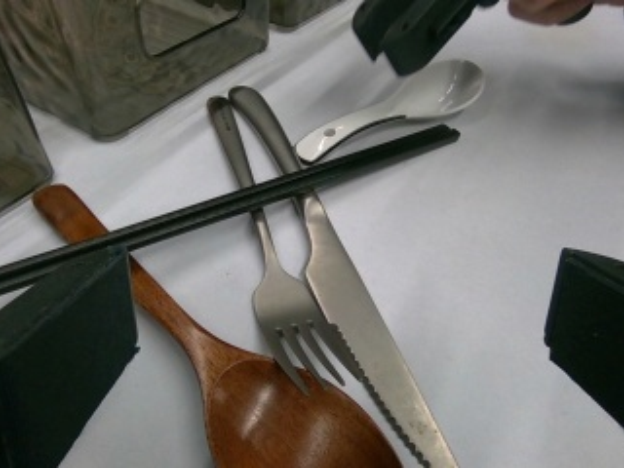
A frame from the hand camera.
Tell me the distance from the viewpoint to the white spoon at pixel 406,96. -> ~10.0 in
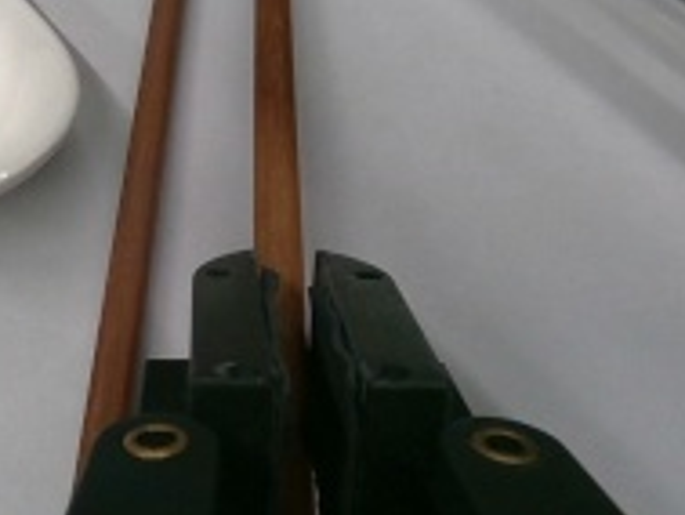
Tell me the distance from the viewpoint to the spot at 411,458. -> ~2.9 in
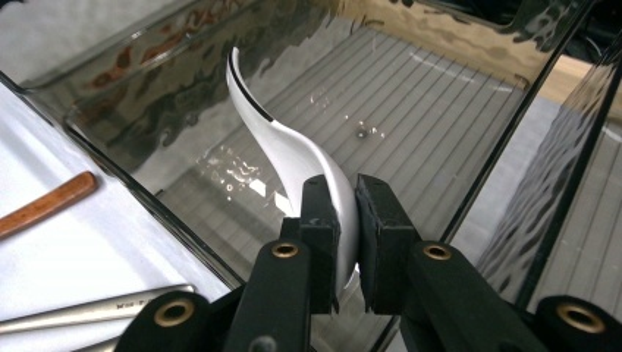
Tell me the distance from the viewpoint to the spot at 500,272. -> ~4.8 in
